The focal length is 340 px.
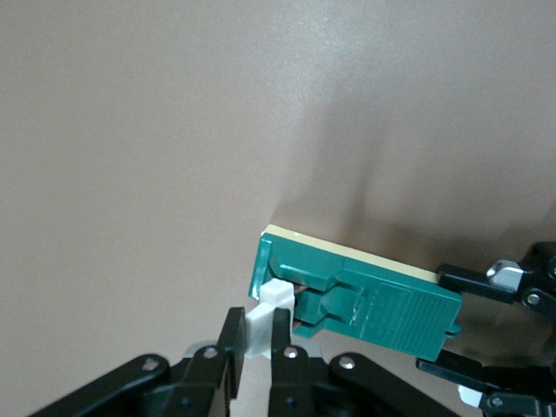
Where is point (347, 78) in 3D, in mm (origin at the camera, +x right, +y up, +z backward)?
(38, 74, -190)

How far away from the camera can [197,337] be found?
0.256 m

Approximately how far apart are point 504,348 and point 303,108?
19.6 centimetres

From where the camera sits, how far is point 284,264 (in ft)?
0.583

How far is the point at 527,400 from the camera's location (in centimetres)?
18.0

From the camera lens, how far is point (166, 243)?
24.1 cm

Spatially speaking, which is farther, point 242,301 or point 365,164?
point 242,301

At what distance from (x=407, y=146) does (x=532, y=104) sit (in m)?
0.064

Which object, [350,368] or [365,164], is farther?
[365,164]

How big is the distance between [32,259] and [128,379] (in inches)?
9.11

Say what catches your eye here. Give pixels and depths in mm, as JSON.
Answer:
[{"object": "white handle", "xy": [266, 317], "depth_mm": 156}]

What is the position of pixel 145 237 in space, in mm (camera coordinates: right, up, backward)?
(-98, -20, -244)

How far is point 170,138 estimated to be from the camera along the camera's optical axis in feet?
0.727

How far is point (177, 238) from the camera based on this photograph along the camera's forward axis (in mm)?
238

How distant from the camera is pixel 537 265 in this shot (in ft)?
0.572

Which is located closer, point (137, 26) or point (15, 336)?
point (137, 26)

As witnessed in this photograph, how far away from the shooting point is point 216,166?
21.9 cm

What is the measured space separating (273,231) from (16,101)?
0.694 ft
